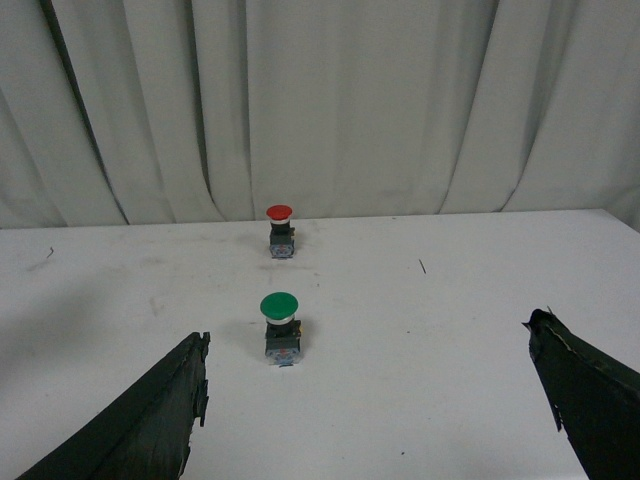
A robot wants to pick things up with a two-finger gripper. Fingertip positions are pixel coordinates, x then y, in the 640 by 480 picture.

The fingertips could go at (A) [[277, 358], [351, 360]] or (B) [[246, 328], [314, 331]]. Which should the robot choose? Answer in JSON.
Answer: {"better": "B", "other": "misses"}

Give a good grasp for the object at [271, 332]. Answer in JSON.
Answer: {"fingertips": [[253, 326], [309, 326]]}

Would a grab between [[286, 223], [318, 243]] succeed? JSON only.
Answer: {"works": false, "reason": "finger_hits_object"}

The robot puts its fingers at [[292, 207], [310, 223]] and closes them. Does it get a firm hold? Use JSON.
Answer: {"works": false, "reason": "misses"}

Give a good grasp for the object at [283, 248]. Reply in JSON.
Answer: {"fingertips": [[257, 227], [304, 228]]}

